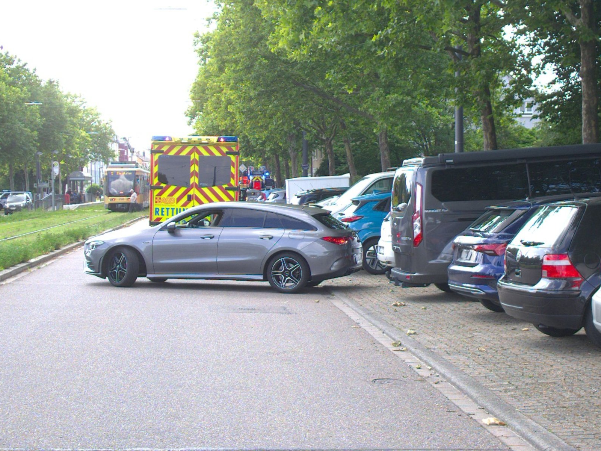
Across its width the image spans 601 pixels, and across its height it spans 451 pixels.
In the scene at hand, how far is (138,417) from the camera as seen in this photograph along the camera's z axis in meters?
8.86

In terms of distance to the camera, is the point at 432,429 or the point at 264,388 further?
the point at 264,388

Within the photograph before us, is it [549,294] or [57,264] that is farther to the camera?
[57,264]

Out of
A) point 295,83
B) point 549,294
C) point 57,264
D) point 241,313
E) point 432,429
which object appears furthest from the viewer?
point 295,83

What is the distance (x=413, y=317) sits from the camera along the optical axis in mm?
16319

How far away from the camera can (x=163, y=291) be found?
20.3 m

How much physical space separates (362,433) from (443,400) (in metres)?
1.60

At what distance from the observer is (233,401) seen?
9.73 m

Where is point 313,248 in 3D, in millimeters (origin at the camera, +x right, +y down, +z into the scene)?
(202, 368, 20344)

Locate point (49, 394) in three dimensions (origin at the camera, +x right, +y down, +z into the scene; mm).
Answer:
(-1917, 1281, 9837)

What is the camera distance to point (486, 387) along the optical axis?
10.2 meters

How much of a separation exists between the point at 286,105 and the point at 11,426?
171ft

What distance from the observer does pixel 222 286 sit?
21523mm

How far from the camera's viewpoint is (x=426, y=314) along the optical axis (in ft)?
54.4

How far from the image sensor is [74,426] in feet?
28.0

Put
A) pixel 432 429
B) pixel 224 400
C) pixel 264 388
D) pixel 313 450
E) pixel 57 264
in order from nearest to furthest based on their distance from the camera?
pixel 313 450
pixel 432 429
pixel 224 400
pixel 264 388
pixel 57 264

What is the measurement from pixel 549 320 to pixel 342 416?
3.48 m

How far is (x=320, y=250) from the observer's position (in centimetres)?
2030

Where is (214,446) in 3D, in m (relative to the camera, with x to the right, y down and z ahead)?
(-0.53, 1.35, 7.89)

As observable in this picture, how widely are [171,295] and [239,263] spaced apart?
1.58 m

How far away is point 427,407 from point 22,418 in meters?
2.94

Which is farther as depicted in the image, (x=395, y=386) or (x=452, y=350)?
(x=452, y=350)

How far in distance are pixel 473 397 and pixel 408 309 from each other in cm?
710
